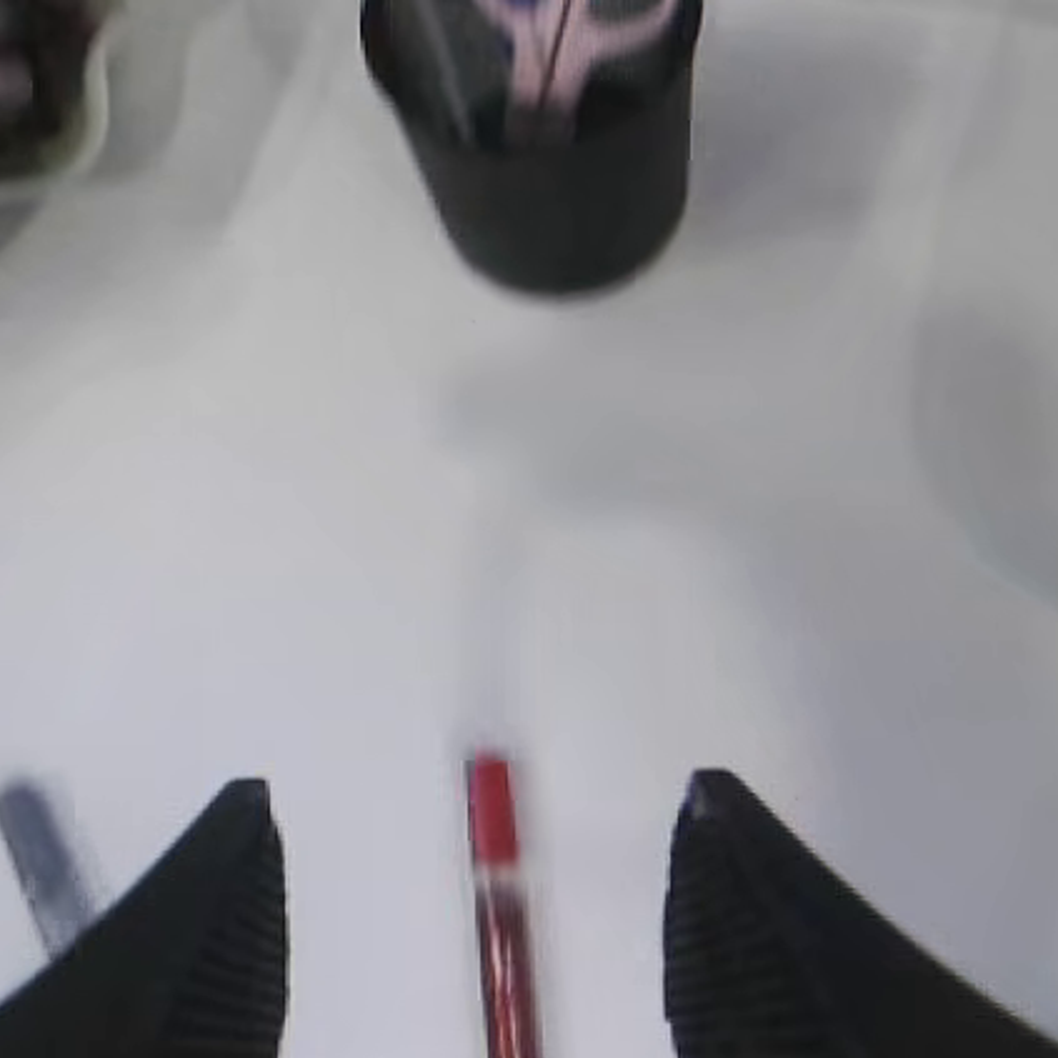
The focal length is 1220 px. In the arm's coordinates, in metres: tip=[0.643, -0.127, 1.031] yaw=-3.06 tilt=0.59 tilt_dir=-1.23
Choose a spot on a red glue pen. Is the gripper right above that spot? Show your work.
Red glue pen: pixel (508, 1001)
Where the gripper would land: (595, 752)
Offset right in the picture ≈ -0.025 m
Offset up in the picture ≈ -0.067 m
Picture right, in the arm's axes = (cos(yaw), sin(yaw)) = (cos(-3.06), sin(-3.06)) = (-0.997, -0.082)
Picture up, in the arm's axes = (-sin(yaw), cos(yaw)) = (0.082, -0.997)
Move = offset right × picture right + offset up × picture up = -0.025 × (-0.997, -0.082) + (-0.067) × (0.082, -0.997) = (0.019, 0.069) m
Goal = tip + move = (0.643, -0.127) + (0.019, 0.069) = (0.662, -0.058) m
Distance to move = √(0.019² + 0.069²) = 0.072 m
Lined up (within 0.02 m)? 0.072 ≥ 0.02, so no
